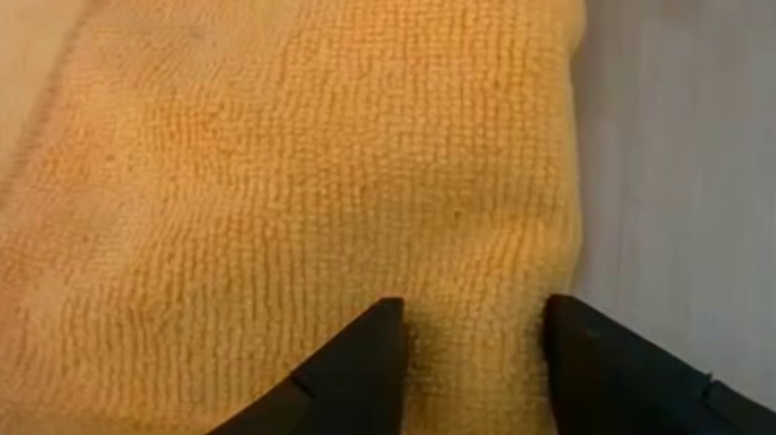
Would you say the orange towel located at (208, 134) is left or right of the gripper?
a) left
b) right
a) left

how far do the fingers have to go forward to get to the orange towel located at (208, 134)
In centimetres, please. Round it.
2 cm

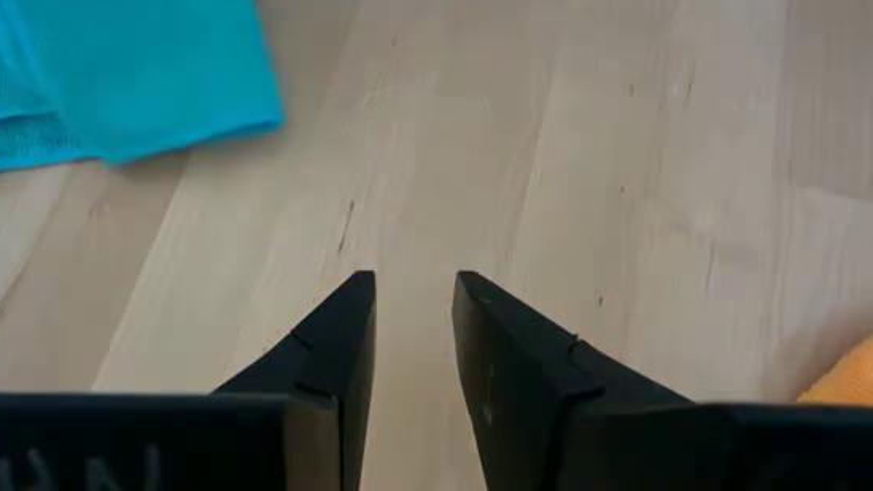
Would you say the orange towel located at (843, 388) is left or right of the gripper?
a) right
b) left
a) right

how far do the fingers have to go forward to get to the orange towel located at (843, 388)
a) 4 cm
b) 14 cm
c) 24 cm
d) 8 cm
a) 4 cm

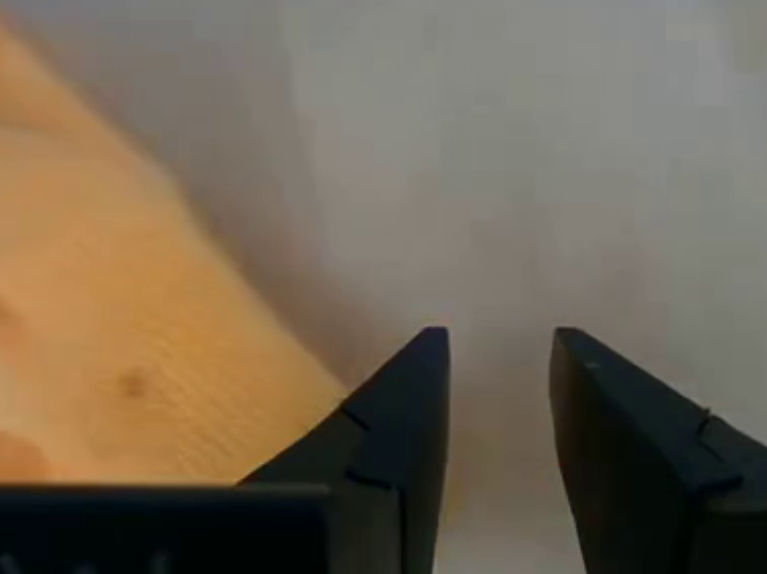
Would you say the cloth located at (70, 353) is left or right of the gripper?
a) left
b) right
a) left

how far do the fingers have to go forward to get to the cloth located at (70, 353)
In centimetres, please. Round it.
1 cm

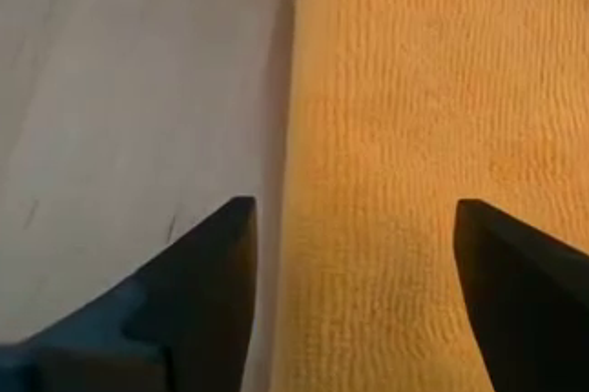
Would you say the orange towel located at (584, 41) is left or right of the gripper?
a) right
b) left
a) right

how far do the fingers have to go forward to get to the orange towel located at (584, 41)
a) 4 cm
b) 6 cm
b) 6 cm

